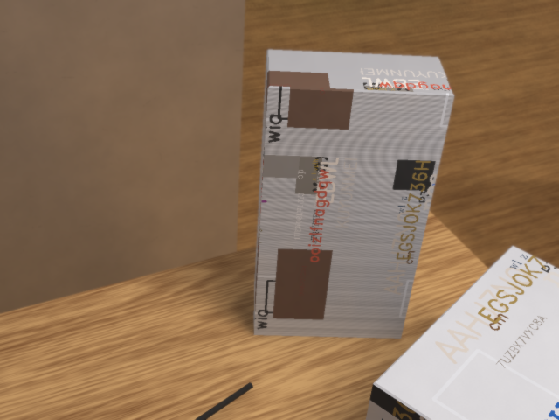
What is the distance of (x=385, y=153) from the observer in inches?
15.02

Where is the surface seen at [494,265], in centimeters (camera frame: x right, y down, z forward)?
(11.1, 2.9, 39.9)

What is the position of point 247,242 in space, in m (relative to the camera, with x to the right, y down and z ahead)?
(-0.067, 0.069, 1.638)

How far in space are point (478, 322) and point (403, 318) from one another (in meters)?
0.089

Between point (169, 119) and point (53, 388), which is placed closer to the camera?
point (53, 388)

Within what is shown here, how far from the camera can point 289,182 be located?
39.1 centimetres

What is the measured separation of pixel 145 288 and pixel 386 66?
0.207 m

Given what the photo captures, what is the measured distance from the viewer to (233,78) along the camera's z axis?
0.863 metres

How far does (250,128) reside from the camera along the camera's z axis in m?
2.008

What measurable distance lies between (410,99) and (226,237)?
653 mm

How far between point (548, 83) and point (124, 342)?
2.116 metres

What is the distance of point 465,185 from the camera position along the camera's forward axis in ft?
6.098

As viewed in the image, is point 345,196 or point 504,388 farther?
point 345,196

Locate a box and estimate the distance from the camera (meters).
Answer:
[345,189], 0.394 meters

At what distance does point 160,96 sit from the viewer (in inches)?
32.85

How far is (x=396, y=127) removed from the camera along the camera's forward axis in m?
0.373

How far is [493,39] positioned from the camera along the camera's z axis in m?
2.539

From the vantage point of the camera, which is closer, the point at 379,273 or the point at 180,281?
the point at 379,273
